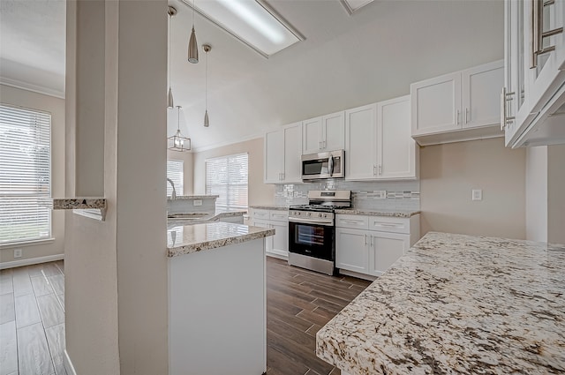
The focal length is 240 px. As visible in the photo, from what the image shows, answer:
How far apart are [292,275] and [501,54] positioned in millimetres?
3570

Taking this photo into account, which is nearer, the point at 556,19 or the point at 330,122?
the point at 556,19

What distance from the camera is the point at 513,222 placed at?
2.71 metres

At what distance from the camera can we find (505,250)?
110 cm

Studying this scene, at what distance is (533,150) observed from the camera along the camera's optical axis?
2.21m

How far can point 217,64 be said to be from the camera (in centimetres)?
385

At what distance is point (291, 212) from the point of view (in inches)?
155

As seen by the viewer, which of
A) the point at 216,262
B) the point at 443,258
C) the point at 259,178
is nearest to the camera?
the point at 443,258

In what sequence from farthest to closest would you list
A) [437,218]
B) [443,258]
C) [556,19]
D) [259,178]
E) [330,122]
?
1. [259,178]
2. [330,122]
3. [437,218]
4. [443,258]
5. [556,19]

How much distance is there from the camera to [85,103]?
4.77ft

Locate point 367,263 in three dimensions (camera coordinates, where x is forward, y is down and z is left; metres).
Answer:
(3.21, 1.02, -1.14)

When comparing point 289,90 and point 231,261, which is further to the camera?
point 289,90

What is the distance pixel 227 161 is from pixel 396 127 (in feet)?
13.8

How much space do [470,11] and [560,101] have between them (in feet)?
9.06

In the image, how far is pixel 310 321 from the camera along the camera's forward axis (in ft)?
7.50

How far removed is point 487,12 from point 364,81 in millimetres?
1378

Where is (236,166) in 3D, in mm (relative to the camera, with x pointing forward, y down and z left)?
(5973, -530, 1160)

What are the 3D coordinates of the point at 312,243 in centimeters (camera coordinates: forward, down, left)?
(368, 87, -46)

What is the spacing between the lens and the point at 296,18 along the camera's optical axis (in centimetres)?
278

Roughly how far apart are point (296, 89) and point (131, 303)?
12.3 feet

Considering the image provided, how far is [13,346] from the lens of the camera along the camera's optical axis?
1977mm

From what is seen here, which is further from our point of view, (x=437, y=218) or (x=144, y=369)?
(x=437, y=218)

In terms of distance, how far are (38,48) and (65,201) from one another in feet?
13.1
